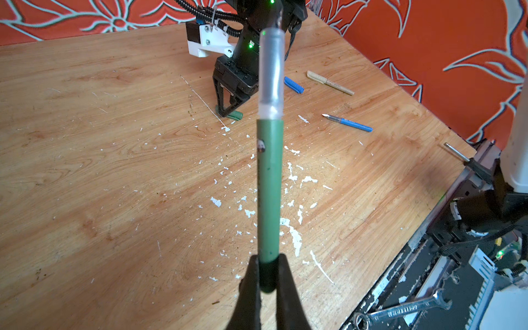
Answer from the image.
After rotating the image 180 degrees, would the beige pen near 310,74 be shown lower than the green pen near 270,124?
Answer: Yes.
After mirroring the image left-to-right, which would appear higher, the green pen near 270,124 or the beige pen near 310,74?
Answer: The beige pen.
